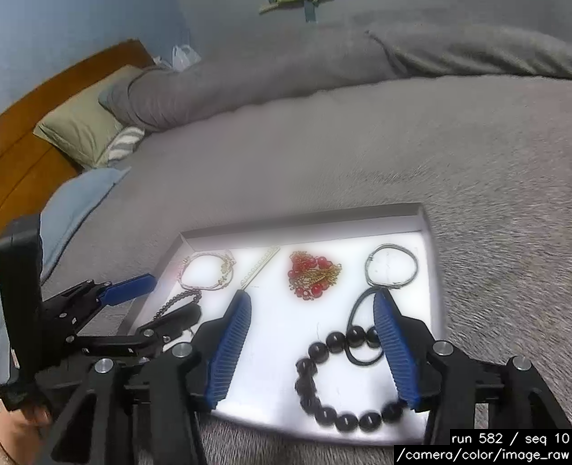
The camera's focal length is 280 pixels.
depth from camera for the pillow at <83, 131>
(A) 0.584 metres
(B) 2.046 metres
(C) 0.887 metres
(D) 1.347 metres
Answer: (C) 0.887 metres
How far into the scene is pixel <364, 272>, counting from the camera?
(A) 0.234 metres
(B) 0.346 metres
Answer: (A) 0.234 metres
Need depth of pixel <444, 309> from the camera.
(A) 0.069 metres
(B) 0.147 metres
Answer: (B) 0.147 metres
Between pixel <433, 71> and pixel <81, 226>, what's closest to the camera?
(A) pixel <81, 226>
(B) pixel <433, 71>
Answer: (B) pixel <433, 71>
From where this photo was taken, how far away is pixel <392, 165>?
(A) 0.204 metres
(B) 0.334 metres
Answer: (B) 0.334 metres
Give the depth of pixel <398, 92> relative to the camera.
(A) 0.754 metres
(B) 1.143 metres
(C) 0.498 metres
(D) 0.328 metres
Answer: (C) 0.498 metres
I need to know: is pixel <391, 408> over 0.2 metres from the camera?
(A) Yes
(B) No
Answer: (B) No
